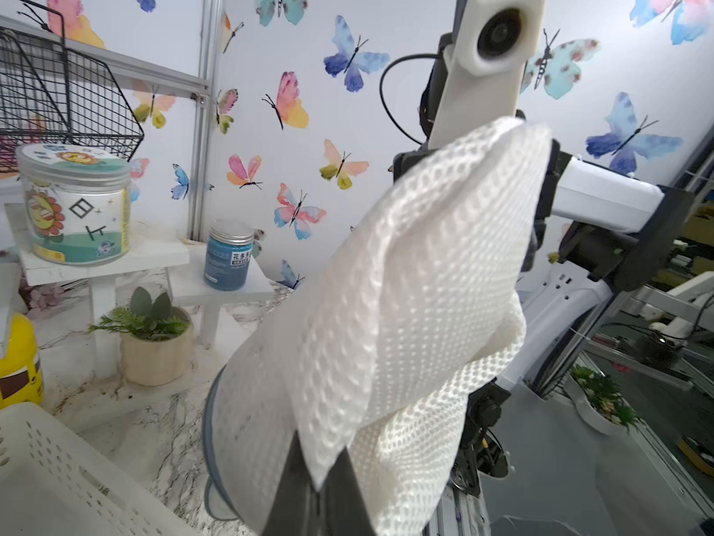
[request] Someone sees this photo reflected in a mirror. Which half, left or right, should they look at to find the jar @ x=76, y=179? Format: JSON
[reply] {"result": "right"}
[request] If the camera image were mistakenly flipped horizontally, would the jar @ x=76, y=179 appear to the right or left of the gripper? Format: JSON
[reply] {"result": "right"}
